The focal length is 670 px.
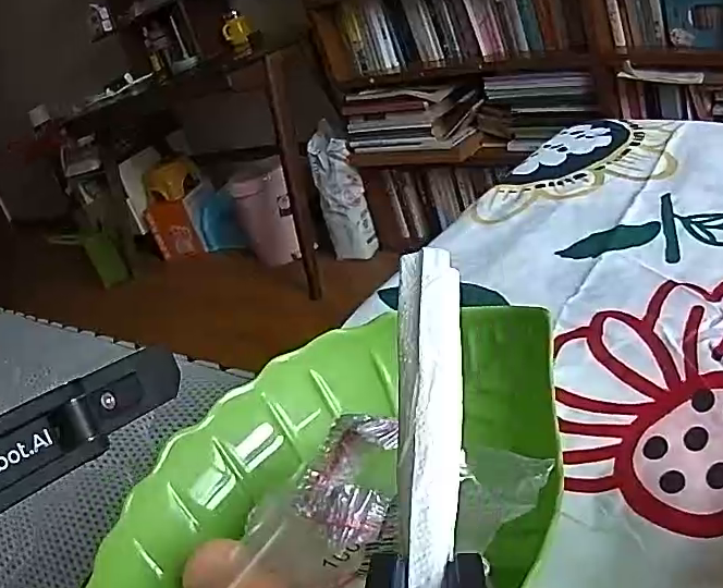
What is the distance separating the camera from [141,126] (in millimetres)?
2768

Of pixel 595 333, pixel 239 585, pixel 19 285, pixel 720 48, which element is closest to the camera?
pixel 239 585

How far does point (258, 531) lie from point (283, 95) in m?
1.721

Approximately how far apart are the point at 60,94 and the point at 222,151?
3.980 feet

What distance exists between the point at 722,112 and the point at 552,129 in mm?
424

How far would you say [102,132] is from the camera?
8.746 feet

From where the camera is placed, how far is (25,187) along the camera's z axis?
4.022 meters

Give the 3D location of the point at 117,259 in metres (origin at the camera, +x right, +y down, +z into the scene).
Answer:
(-1.039, -0.169, 2.731)

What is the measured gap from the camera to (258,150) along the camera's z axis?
2550mm

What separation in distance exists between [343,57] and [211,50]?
1.971ft

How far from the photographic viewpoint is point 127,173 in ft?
8.801

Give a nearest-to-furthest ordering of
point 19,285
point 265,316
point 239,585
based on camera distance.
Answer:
point 239,585, point 265,316, point 19,285

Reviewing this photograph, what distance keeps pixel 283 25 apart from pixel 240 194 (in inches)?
23.05

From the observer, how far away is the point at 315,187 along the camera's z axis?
6.809ft

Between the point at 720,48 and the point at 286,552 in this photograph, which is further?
the point at 720,48

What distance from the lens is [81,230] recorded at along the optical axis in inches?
123.83

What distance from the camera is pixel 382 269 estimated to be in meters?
2.033

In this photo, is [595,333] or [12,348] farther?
[12,348]

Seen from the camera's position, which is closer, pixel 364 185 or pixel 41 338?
pixel 41 338

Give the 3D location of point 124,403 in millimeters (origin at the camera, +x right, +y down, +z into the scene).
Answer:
(-69, 30, 185)

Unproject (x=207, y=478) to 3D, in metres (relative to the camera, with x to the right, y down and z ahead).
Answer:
(-0.068, 0.079, 0.280)

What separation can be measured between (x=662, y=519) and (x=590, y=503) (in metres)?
0.029

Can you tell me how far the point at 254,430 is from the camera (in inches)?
11.62
